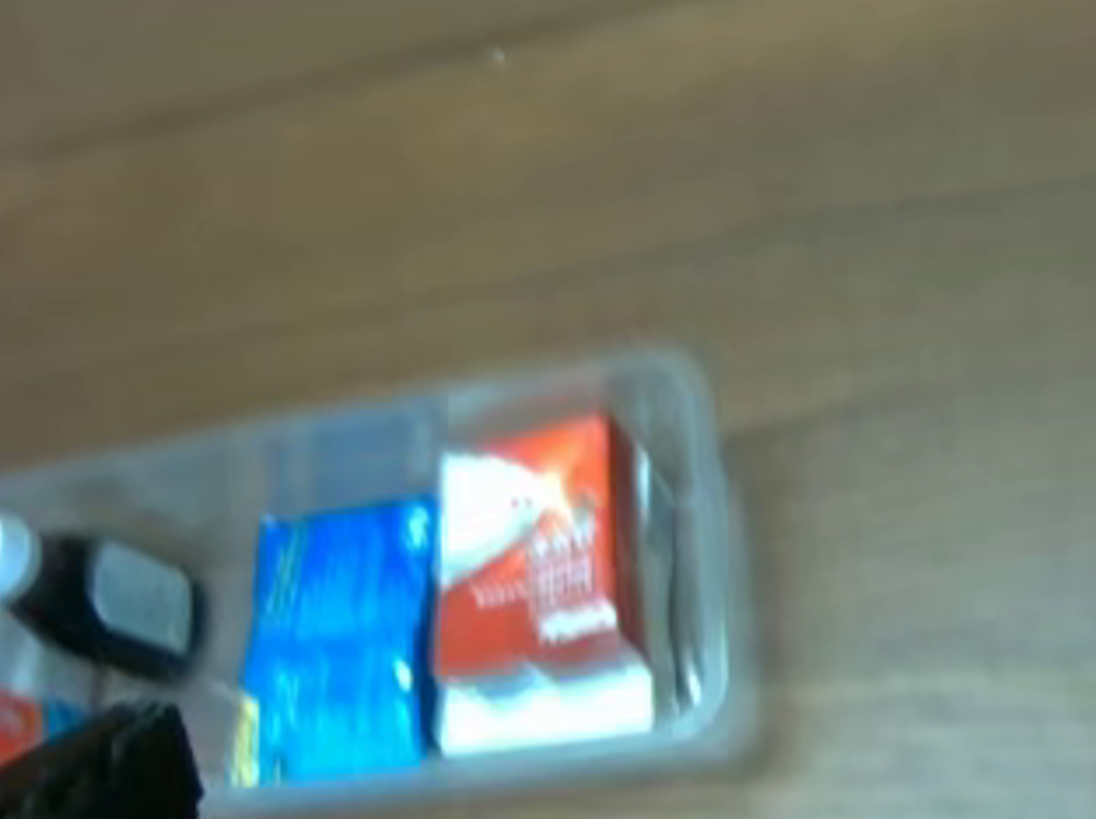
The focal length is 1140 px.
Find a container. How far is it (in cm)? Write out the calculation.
Location: (180, 495)
Edges: (285, 419), (353, 805)
Size in pixels = sqrt((353 - 285)^2 + (805 - 419)^2) = 392 px
Physical size ≈ 14.6 cm
Distance = focal length * physical size / size in pixels = 1140 * 14.6 / 392 = 42.5 cm
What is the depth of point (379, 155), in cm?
62.0
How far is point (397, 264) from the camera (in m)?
0.58
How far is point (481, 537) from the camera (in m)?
0.41
